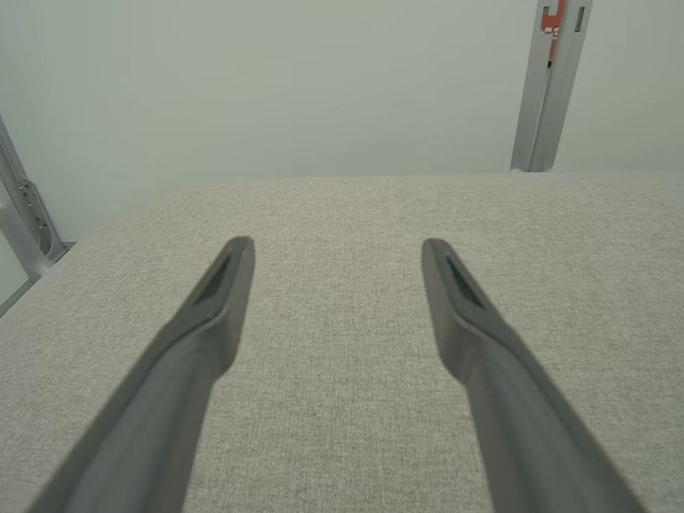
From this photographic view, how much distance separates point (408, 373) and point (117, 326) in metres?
0.198

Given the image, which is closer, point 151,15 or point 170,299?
point 170,299

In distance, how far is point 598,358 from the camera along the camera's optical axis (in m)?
0.238

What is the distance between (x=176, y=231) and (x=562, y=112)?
0.645m

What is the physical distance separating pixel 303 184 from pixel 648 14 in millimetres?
591

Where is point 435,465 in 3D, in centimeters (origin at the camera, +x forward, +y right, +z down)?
(20.0, 4.3, 9.6)

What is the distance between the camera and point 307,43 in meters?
0.649

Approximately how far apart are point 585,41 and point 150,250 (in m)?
0.687

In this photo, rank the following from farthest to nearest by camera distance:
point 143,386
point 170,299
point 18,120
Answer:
point 18,120 → point 170,299 → point 143,386

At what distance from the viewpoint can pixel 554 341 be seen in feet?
0.819

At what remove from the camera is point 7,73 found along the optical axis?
694 millimetres

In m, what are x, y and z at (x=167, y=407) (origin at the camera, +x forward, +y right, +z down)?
(0.066, -0.028, 0.024)

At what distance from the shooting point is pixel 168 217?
407 millimetres

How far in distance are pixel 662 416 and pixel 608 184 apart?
0.272m

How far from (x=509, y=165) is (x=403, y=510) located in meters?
0.686

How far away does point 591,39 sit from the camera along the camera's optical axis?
24.69 inches

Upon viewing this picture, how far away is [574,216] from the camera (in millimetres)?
358

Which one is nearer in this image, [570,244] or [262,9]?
[570,244]

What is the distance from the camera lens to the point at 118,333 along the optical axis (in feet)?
0.912

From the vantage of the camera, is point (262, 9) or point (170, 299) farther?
point (262, 9)

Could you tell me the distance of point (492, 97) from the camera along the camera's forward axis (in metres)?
0.685

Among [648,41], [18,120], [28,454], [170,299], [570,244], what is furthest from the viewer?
[18,120]

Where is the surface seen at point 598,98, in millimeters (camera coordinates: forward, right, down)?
(677, 418, -257)
